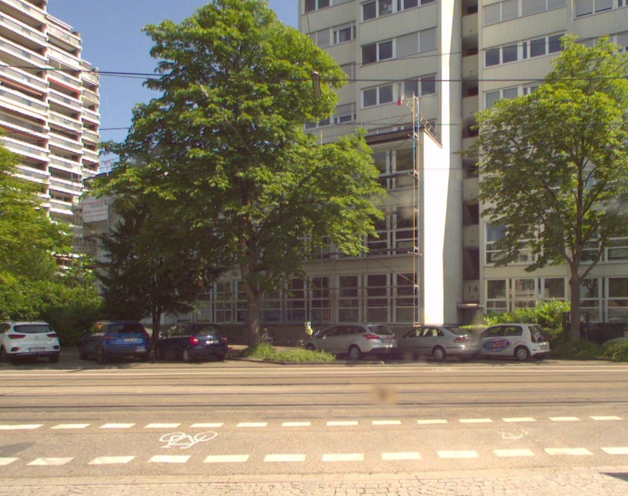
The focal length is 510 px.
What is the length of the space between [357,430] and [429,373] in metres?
7.45

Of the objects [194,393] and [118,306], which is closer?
[194,393]

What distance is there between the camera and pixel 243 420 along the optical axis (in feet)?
27.0

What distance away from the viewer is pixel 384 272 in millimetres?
28482

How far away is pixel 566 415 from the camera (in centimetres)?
765

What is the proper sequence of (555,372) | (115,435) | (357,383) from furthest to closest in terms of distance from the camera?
(555,372) → (357,383) → (115,435)

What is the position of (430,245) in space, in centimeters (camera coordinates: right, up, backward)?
(667, 11, -2831)

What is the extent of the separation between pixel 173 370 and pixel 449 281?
1945 cm

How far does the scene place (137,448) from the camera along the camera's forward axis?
262 inches

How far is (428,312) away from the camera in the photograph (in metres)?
27.4

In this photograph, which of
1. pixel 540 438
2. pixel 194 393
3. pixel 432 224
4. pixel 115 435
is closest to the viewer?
pixel 540 438

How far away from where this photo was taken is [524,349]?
721 inches

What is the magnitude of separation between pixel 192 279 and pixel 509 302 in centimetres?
1957

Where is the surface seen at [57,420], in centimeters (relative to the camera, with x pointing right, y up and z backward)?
(-417, -283, -858)

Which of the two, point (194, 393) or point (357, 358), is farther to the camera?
point (357, 358)

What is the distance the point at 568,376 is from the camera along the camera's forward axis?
12.9m

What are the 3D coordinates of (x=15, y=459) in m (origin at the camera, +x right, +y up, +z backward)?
(-3.65, -2.60, -6.44)

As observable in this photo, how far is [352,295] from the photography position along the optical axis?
104ft

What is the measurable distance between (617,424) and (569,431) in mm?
974

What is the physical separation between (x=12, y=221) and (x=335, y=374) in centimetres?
1651

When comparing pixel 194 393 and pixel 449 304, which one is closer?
pixel 194 393

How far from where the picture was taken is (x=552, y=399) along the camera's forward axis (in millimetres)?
9074

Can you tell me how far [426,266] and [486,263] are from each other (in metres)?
7.16
